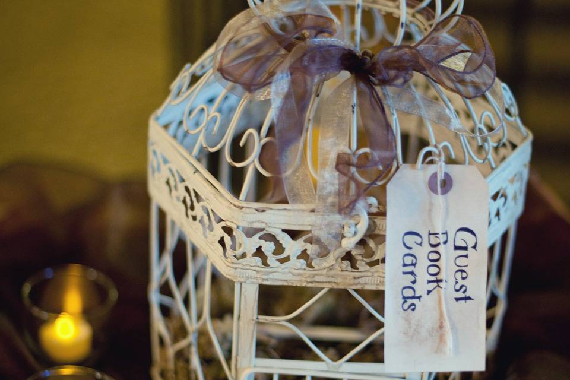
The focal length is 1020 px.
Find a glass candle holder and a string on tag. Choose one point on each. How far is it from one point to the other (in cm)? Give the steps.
Glass candle holder: at (68, 313), depth ≈ 74.4 cm
String on tag: at (441, 297), depth ≈ 59.3 cm
Offset in the image plane ≈ 25.1 cm
Depth offset = 74.4 - 59.3 = 15.1 cm
Total distance = √(offset in the image plane² + depth offset²) = √(25.1² + 15.1²) = 29.3 cm
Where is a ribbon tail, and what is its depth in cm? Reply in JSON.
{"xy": [329, 171], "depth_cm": 57.2}
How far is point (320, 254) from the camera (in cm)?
58.4
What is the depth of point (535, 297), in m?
0.773
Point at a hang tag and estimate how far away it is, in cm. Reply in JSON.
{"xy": [436, 269], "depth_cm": 59.1}
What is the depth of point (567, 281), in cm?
78.4
